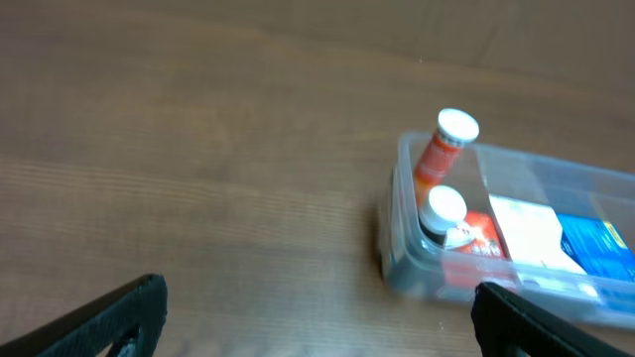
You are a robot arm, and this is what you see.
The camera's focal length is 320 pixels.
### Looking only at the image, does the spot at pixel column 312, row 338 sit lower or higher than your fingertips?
lower

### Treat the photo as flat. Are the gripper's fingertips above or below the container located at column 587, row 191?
below

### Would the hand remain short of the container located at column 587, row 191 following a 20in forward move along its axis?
no

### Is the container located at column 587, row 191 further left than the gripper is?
no

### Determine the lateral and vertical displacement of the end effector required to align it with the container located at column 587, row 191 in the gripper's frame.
right 11.5in, down 3.7in

